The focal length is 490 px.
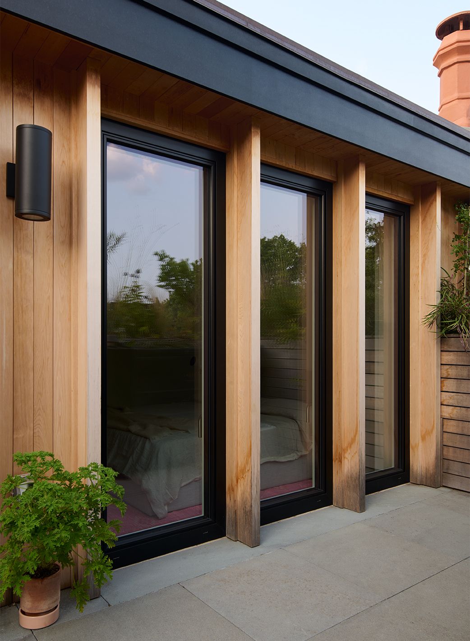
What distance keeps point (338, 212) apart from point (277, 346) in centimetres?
114

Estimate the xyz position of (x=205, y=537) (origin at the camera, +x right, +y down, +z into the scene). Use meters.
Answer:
(-0.17, 1.29, 2.89)

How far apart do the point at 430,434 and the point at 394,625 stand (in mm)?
2254

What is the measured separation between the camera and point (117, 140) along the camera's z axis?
261 cm

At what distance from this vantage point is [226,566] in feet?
8.50

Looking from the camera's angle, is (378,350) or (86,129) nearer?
(86,129)

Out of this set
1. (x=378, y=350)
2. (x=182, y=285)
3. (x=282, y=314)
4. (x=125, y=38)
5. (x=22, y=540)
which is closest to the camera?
(x=22, y=540)

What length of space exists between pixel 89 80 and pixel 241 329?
1.52 meters

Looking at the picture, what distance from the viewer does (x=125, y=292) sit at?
8.75 feet

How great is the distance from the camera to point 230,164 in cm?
304

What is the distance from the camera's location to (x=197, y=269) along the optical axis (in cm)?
297

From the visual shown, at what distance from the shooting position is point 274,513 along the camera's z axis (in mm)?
3230

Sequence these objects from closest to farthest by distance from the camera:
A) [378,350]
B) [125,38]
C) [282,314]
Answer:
[125,38] < [282,314] < [378,350]

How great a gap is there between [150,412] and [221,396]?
18.6 inches

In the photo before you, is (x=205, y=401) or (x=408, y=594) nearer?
(x=408, y=594)

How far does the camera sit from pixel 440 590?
7.80 feet

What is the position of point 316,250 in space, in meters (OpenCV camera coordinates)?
(0.61, -0.52, 3.64)

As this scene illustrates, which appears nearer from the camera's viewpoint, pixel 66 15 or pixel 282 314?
pixel 66 15

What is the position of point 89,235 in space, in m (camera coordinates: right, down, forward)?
(-0.68, -0.39, 2.26)

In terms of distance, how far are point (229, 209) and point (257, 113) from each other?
0.57m

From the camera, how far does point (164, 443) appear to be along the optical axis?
2824 millimetres

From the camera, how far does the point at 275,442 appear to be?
340 cm

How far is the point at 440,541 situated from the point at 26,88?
3.38 metres
